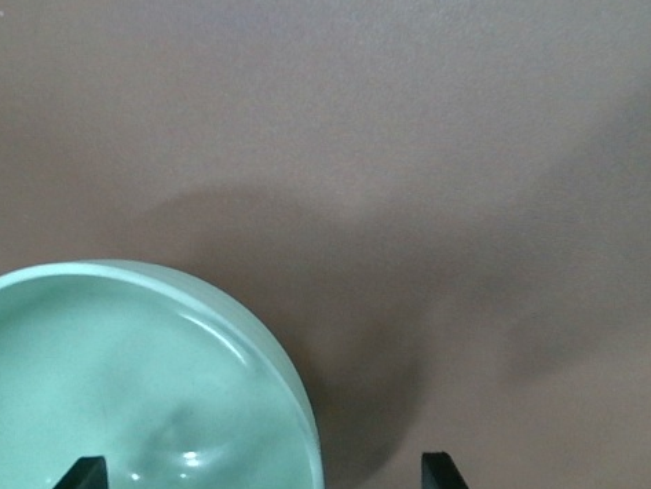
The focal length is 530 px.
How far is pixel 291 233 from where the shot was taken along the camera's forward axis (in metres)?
0.188

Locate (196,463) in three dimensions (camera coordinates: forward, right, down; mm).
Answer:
(197, -49, 83)

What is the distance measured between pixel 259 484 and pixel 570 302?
0.125 m

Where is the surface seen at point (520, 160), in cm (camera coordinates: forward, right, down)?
(17.4, 6.2, -2.7)

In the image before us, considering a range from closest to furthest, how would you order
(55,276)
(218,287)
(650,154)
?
(55,276)
(650,154)
(218,287)

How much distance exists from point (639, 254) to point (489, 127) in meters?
0.064

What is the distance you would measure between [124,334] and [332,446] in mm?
90

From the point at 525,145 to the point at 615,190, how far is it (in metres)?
0.032

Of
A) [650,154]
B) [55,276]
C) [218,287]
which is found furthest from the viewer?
[218,287]

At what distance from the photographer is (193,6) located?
17.5cm

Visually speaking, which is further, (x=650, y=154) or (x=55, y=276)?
(x=650, y=154)

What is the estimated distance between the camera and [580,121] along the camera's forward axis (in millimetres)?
169

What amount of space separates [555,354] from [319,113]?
11.5 cm

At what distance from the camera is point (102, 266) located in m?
0.136

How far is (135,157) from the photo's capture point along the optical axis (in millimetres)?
189

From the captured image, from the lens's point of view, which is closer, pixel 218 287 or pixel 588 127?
pixel 588 127

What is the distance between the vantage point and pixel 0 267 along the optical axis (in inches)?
8.07

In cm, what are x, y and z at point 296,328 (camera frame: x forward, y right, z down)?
(19.5, -1.1, 3.1)

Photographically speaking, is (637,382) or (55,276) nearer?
(55,276)

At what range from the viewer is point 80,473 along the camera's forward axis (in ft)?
0.428

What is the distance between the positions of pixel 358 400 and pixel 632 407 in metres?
0.095

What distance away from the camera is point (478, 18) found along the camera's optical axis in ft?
0.546

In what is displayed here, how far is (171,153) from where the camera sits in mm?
187
